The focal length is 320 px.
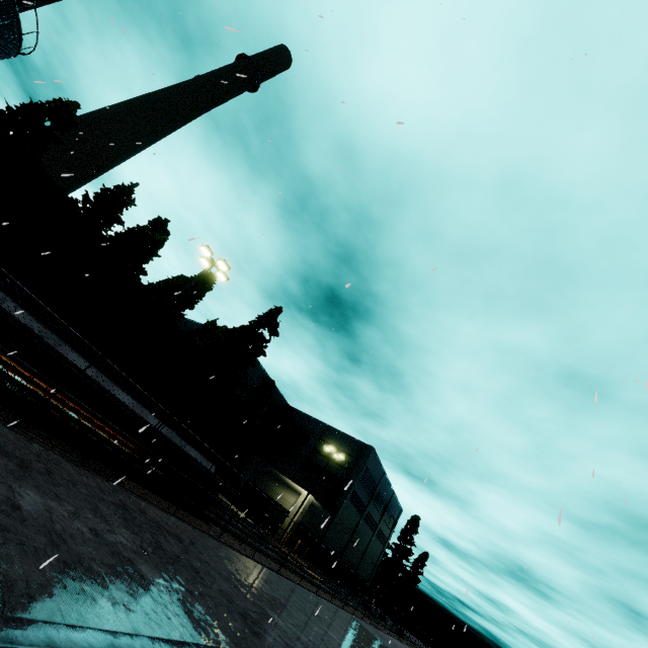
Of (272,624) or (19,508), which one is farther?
(272,624)

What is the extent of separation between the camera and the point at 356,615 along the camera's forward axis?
2438 centimetres

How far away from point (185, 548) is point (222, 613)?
2.41 metres

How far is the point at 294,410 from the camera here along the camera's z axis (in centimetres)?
5238

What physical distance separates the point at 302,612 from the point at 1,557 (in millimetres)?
11024

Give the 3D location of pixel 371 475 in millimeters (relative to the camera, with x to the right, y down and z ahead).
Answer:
(6575, 21140, 45250)

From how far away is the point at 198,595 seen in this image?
225 inches

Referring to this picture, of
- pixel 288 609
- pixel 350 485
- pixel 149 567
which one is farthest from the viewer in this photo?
pixel 350 485

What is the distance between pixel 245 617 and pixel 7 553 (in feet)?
16.8

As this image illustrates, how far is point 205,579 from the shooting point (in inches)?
264

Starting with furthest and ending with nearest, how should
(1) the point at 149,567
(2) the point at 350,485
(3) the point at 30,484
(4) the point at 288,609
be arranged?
1. (2) the point at 350,485
2. (4) the point at 288,609
3. (1) the point at 149,567
4. (3) the point at 30,484

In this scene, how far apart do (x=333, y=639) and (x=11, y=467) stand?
36.7 feet

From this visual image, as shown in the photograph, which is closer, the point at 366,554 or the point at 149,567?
the point at 149,567

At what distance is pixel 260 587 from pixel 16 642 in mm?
9118

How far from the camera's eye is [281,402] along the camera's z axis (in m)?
51.9

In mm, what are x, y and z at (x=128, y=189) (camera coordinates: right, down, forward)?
(-22109, -15139, 36562)

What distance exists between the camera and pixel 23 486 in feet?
15.2

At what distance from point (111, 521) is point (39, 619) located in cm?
353

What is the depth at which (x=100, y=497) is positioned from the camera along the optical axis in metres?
6.54

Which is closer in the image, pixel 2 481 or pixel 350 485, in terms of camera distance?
pixel 2 481

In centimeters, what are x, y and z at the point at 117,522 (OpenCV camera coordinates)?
(-382, 368, 600)

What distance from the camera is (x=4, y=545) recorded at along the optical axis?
3.26 m

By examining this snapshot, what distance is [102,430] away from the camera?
13336mm
